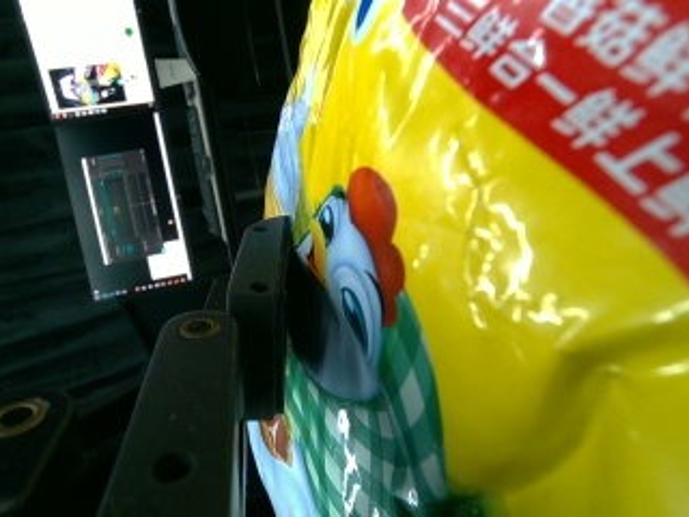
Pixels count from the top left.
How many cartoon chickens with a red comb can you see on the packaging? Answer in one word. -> One
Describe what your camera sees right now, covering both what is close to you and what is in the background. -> A shiny yellow plastic package with a cartoon chicken and a red band of white Chinese text fills the right side of the view, very close to the camera. Black gripper parts reach in from the lower left, next to the package. Behind them the scene is dark, with lit computer screens at the upper left.
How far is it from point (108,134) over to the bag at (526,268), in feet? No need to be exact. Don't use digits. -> Seven feet.
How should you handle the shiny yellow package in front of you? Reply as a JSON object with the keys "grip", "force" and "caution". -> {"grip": "pinch the flexible plastic between the gripper fingers", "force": "gentle but firm enough that the slick surface does not slip", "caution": "avoid puncturing or tearing the wrapper and do not crush the contents"}
